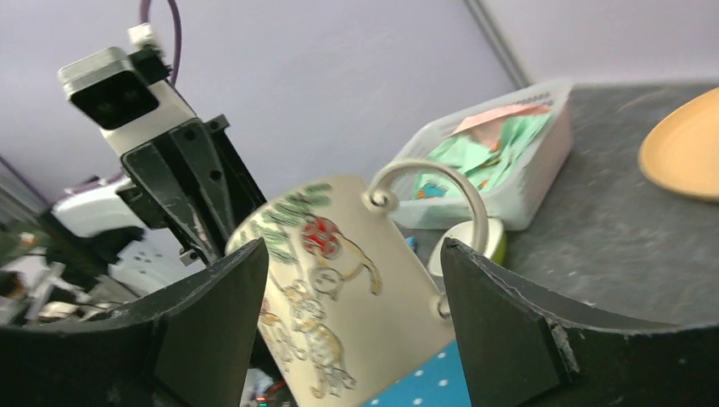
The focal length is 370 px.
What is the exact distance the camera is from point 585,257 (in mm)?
419

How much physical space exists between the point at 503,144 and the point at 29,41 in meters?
0.880

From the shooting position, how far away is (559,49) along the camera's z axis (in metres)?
0.728

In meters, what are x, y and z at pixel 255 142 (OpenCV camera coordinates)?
(-0.228, -0.138, 0.820)

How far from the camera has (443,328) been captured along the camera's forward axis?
18.6 centimetres

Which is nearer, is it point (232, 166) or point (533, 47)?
point (232, 166)

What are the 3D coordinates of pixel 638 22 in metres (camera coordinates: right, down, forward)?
(0.427, -0.277, 0.552)

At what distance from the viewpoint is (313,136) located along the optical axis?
0.840m

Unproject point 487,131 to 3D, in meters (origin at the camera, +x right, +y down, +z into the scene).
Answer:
(0.234, -0.133, 0.658)

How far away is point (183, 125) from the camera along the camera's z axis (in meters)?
0.249

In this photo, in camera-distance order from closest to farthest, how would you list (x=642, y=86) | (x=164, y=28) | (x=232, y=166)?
1. (x=232, y=166)
2. (x=642, y=86)
3. (x=164, y=28)

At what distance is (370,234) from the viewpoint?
0.647 feet

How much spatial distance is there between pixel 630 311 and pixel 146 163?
1.407 feet

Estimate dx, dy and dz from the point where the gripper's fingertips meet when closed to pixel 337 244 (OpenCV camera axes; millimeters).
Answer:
(-9, 4, 40)

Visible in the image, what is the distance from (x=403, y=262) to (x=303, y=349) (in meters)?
0.067

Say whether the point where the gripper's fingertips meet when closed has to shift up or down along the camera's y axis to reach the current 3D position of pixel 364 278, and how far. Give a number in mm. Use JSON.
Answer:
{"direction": "down", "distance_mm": 21}

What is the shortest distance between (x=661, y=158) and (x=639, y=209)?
6.9 centimetres

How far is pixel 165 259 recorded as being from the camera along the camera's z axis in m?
0.566

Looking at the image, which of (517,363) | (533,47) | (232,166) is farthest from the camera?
(533,47)

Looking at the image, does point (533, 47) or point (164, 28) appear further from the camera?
point (533, 47)

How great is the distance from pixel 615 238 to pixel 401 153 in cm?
44.3

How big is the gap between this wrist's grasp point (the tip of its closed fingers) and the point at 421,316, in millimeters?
63

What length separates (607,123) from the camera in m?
0.570

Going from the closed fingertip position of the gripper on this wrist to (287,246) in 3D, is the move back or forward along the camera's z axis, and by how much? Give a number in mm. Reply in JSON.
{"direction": "forward", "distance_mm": 40}

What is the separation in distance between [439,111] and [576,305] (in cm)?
85.2

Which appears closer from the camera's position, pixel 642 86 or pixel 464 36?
pixel 642 86

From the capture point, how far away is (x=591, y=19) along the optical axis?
2.026 ft
